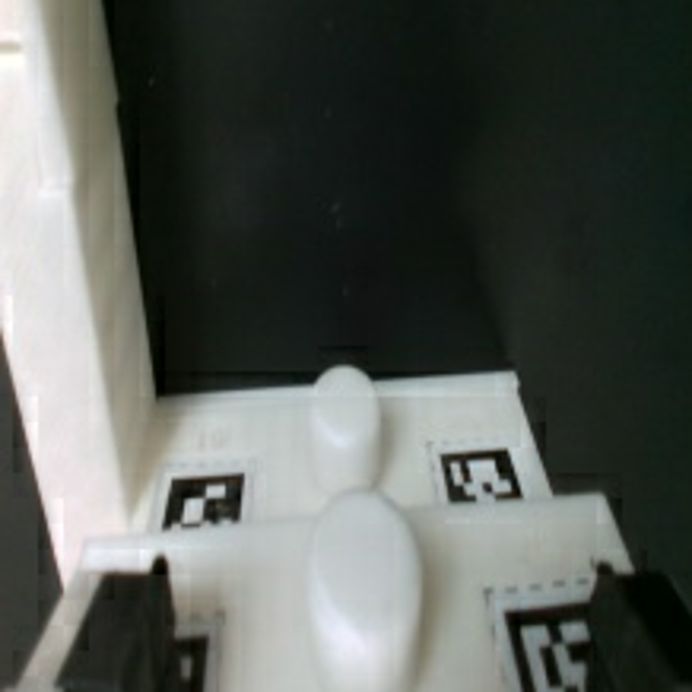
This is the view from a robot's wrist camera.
The distance from the camera to point <319, 249> comes out to 14 cm.
Measured from the camera, point <290, 360> is 16 cm away.
Point <639, 138> lies at roughly 14 cm from the camera.
The z-distance from the camera to point <503, 585> is 10 cm.
From where the picture was taken, point <258, 477> is about 14 cm away.
